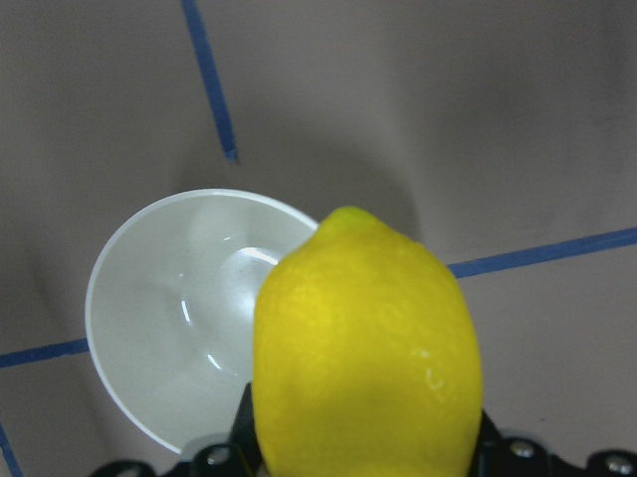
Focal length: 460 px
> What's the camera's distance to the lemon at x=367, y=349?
11.6 cm or so.
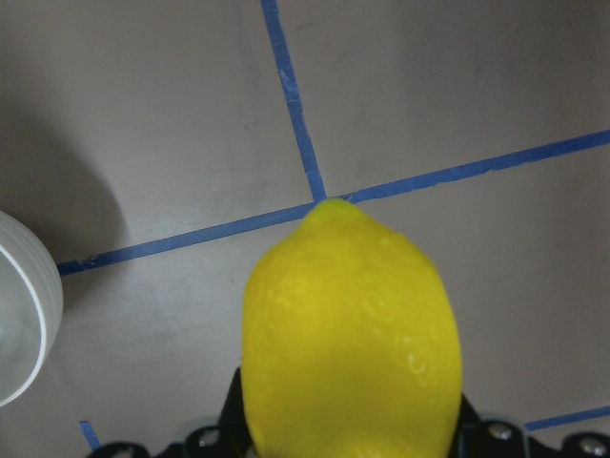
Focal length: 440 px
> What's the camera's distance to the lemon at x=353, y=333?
11.2 cm or so.
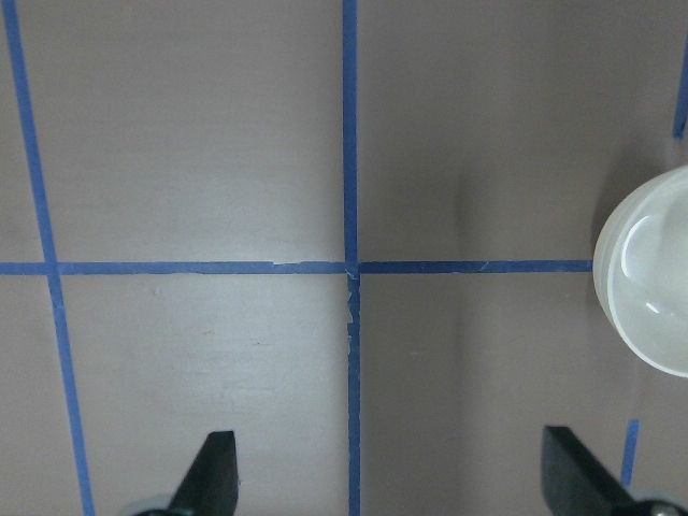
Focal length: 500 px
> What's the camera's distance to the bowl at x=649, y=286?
39.2 cm or so.
